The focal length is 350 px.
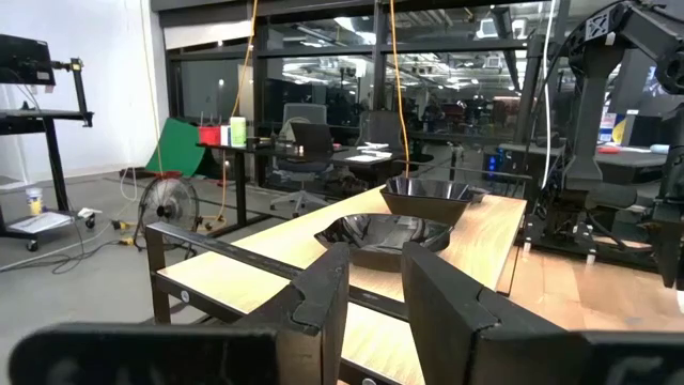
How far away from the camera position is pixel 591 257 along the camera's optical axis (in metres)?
0.64

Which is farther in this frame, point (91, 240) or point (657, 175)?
point (91, 240)

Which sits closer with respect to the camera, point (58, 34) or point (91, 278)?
point (91, 278)

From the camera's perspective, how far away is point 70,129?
11.900 feet

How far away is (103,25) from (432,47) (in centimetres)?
362.5

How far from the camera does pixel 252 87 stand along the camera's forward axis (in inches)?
160.02

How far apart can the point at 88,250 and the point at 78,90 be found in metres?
1.26

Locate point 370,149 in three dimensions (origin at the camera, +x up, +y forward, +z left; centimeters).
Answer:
(33.6, 248.3, -18.1)

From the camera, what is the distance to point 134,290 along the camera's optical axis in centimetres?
206.2

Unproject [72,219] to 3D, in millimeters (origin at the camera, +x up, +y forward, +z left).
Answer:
(-193, 2798, 2230)

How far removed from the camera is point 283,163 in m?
2.80

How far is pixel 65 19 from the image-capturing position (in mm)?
3494

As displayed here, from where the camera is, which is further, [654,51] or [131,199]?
[131,199]

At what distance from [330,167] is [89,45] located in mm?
3209

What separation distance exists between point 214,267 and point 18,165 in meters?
4.28

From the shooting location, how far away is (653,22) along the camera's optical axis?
46.1 cm

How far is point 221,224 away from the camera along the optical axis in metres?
3.06
